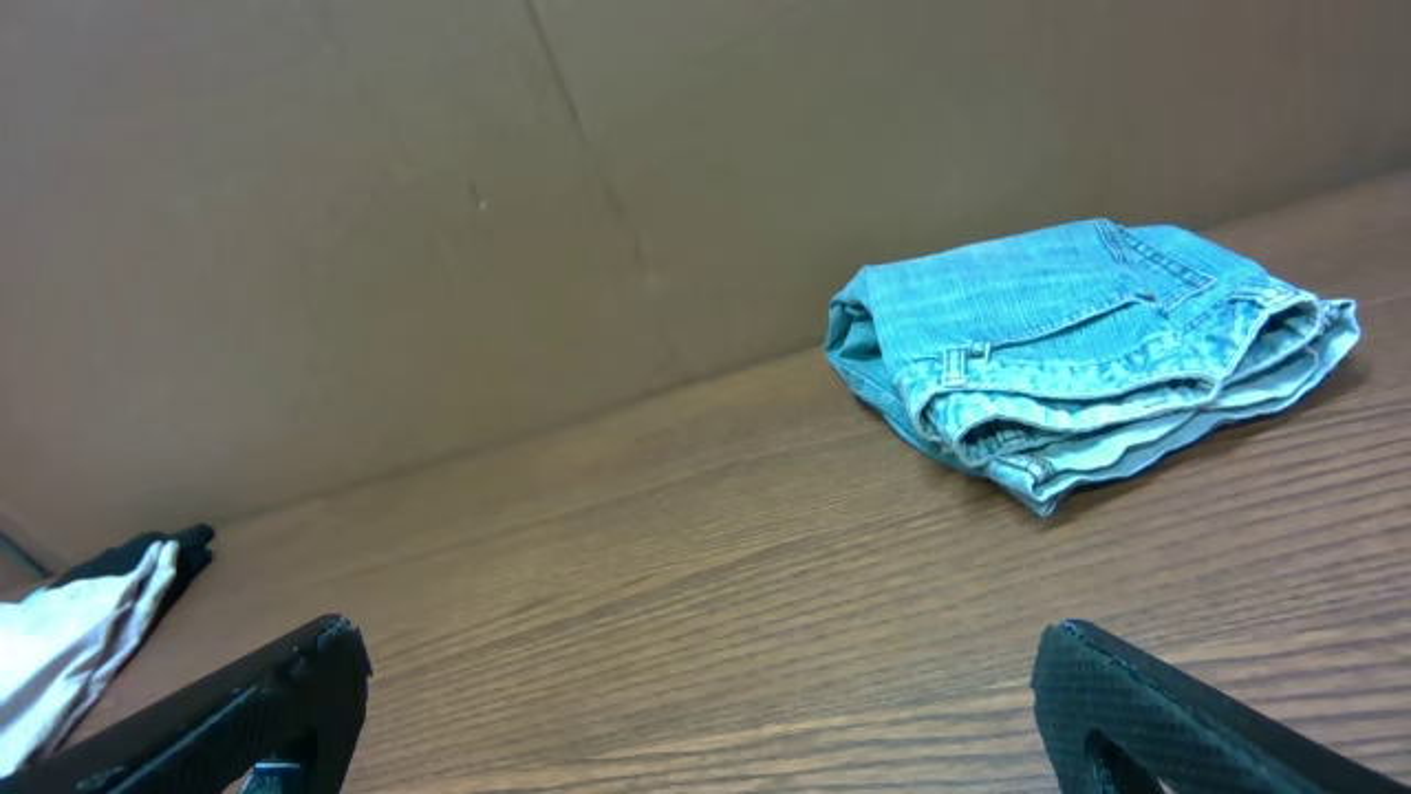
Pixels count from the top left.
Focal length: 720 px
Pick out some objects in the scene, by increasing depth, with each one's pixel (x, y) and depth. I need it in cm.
- folded blue denim jeans: [1043, 365]; 39.0 cm
- black and white cloth: [62, 645]; 57.2 cm

